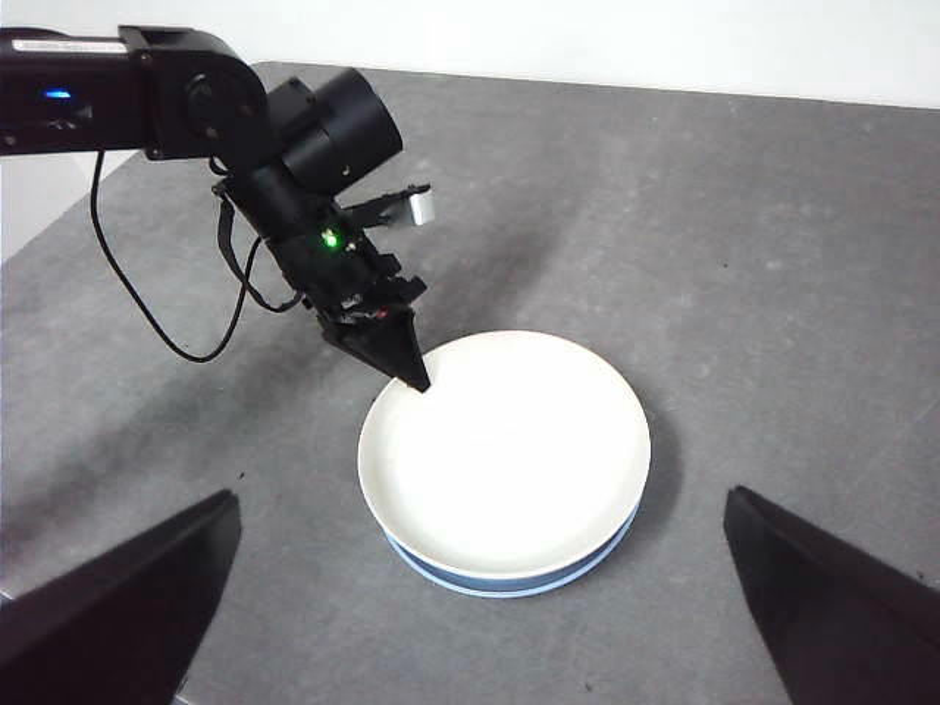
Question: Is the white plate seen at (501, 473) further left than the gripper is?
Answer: no

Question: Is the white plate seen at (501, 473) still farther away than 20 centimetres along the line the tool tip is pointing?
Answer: yes

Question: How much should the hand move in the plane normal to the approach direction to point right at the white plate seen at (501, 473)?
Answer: 1.4 centimetres right / 18.7 centimetres down

